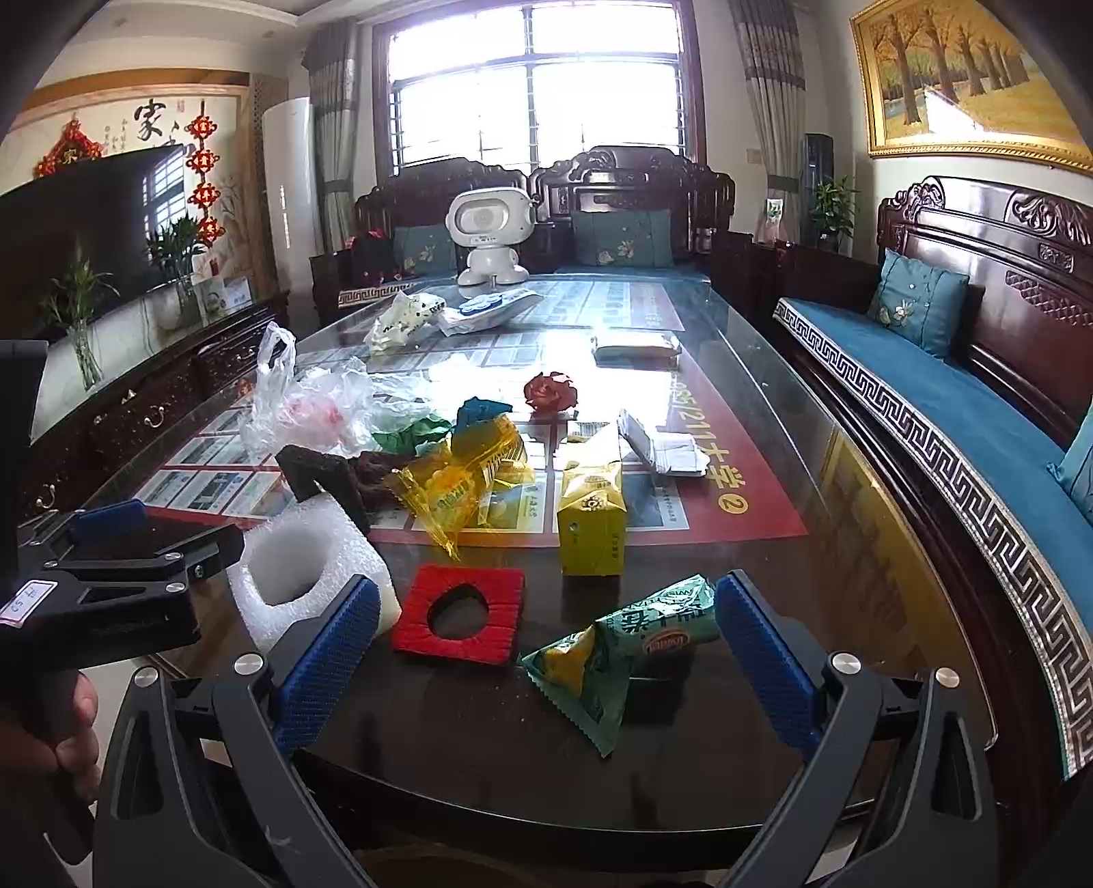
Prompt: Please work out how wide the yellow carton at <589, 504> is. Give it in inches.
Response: 1.3 in

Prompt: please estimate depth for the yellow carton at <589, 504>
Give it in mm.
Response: 219 mm

